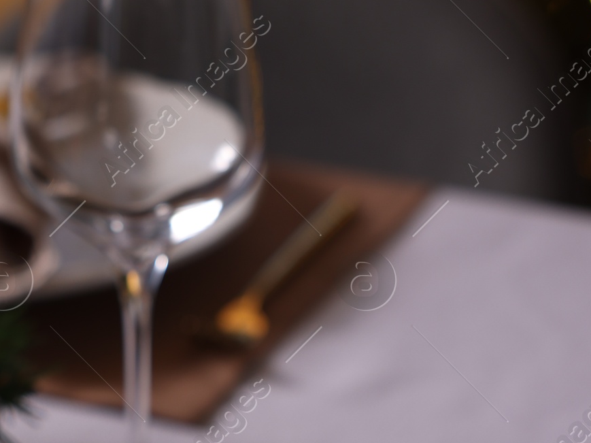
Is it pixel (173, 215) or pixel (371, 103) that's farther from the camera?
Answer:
Pixel (371, 103) lies farther out.
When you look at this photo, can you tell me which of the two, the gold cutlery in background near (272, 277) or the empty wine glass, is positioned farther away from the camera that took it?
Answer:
The gold cutlery in background lies farther out.
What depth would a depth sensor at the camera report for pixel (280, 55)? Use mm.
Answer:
1258 mm, roughly.
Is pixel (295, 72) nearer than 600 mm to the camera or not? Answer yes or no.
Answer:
no
